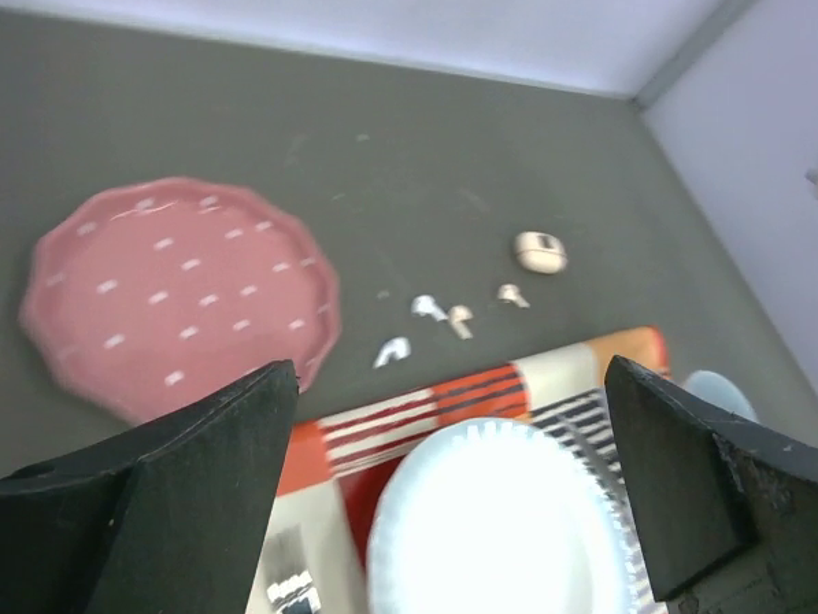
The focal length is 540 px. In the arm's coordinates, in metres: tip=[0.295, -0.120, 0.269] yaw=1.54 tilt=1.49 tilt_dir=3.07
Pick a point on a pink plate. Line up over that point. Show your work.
Pink plate: at (178, 298)
Spot straight below the gripper: (274, 536)
Gap right in the image ≈ -0.097 m
Gap up in the image ≈ 0.146 m
Image right, in the arm's axes = (cos(yaw), sin(yaw)) = (cos(1.54), sin(1.54)) = (0.031, 1.000)
Image up, in the arm's axes = (-sin(yaw), cos(yaw)) = (-1.000, 0.031)
Move = gap right × image right + gap up × image up = -0.097 × (0.031, 1.000) + 0.146 × (-1.000, 0.031) = (-0.149, -0.092) m
New position = tip + move = (0.295, -0.120) + (-0.149, -0.092) = (0.146, -0.212) m
Distance to move = √((-0.149)² + (-0.092)²) = 0.175 m
Lined up already (within 0.02 m)? 0.175 ≥ 0.02, so no
